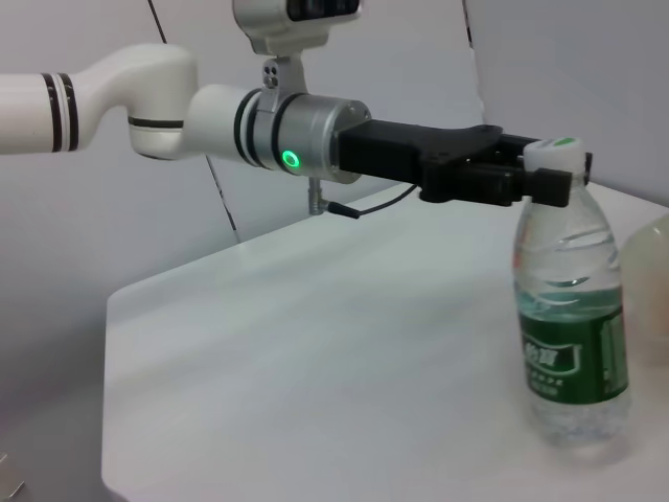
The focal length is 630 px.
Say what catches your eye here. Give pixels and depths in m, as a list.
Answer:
- bottle (570,350): 0.400 m

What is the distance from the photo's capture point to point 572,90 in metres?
0.747

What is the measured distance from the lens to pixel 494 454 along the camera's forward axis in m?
0.423

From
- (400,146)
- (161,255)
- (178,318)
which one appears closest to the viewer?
(400,146)

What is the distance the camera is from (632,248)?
1.656ft

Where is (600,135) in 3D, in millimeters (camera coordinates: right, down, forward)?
(296, -134, 731)

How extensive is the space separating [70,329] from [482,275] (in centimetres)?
56.3

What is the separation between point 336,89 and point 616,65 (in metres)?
0.365

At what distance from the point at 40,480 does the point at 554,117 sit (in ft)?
2.851

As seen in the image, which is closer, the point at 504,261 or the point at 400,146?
the point at 400,146

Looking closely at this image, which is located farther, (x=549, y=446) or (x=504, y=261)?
(x=504, y=261)

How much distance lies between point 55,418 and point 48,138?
0.574m

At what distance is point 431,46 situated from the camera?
0.899m

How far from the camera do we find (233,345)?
2.112 ft

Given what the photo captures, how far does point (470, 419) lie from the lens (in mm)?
458

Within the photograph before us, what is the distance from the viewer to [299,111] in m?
0.449

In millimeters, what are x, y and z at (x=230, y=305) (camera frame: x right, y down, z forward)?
(-128, 61, 728)

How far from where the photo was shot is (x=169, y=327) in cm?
71.7
